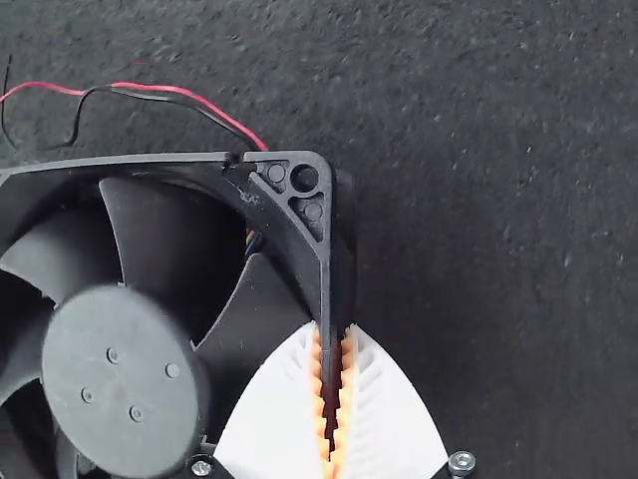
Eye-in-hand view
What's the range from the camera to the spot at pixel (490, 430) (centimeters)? 14.3 centimeters from the camera.
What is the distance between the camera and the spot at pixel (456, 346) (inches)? Its depth is about 5.6 inches.
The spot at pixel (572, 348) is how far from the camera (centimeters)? I'd say 14.0 centimeters.
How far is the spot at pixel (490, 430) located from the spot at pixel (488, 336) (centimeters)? I get 2.8 centimeters.
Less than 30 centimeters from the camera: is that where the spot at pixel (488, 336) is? Yes
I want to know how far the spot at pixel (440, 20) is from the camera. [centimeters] It's 13.8 centimeters away.
